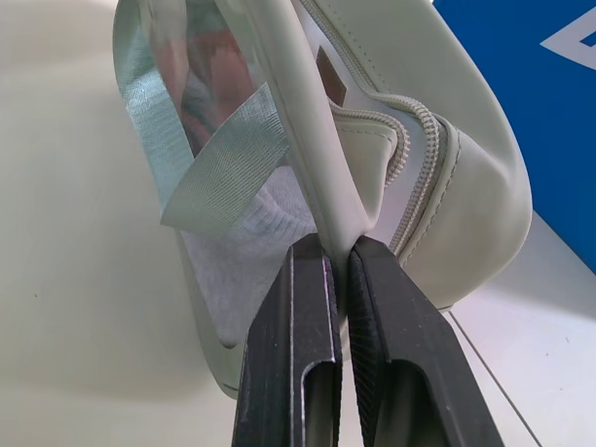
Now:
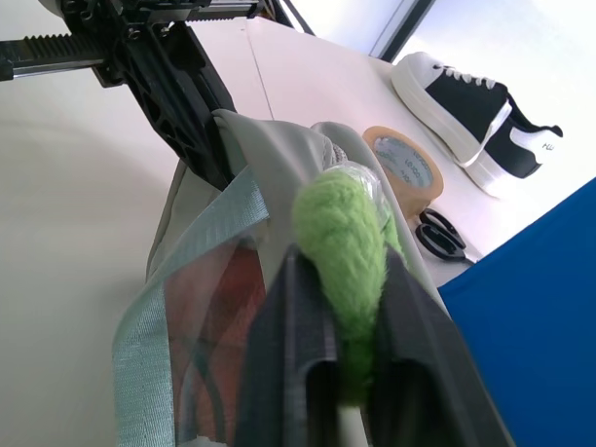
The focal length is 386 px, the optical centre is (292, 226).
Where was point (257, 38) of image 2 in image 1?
out of view
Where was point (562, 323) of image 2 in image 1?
[498, 34]
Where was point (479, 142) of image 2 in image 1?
out of view
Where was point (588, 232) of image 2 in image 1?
out of view
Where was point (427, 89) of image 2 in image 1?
out of view
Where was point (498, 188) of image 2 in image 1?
out of view
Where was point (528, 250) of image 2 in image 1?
out of view
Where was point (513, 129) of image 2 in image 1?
out of view
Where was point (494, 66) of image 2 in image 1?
out of view
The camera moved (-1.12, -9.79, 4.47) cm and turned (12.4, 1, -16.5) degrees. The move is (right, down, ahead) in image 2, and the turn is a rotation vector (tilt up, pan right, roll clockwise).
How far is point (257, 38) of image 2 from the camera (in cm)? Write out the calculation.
In image 1: out of view, so can't triangulate
Estimated depth ≈ 51.2 cm
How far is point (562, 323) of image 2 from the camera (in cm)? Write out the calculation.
In image 1: (498, 34)
Lens distortion: small
Corrected for the turn = (498, 34) rotated by (-12.4, -1, 16.5) degrees = (508, 188)
Parallax in y = 188 - 323 = -135 px
Pixels from centre = 188 - 226 = -38 px
Depth = (focal length · move down - pixels from centre · move ahead) / parallax = (386 · (-9.79) - (-38) · 4.47) / (-135) = (-3778.94 - (-169.86)) / (-135) = -3609.08 / (-135) = 26.7 cm
